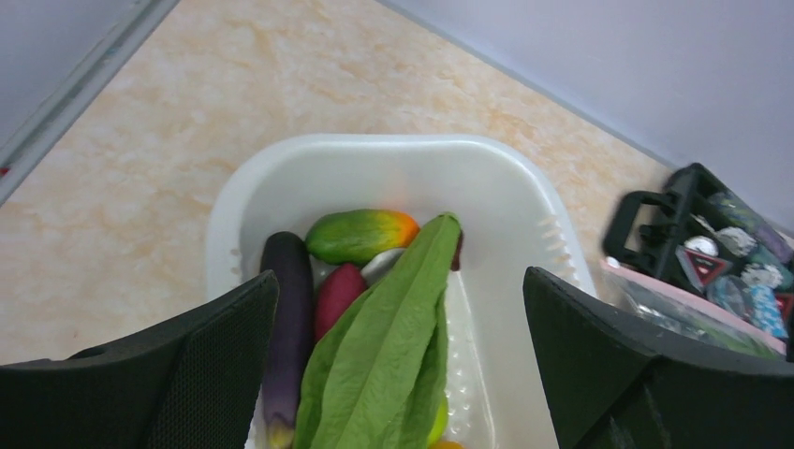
- How much distance separates the camera from the purple eggplant @ 285,256?
A. 85.8 cm B. 35.9 cm C. 55.5 cm
- B
- need to line the fingers up with the purple eggplant @ 285,256, which way, left or right?
A. right B. left
- B
